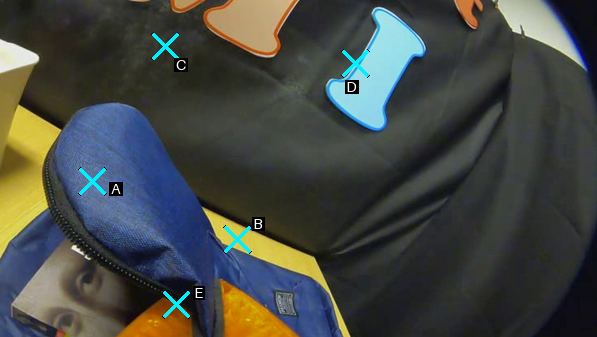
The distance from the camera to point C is 14 inches.
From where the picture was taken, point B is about 20 inches away.
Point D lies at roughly 19 inches from the camera.
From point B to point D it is 18 inches.
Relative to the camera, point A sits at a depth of 3 inches.
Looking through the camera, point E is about 4 inches away.
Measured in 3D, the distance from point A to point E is 3 inches.
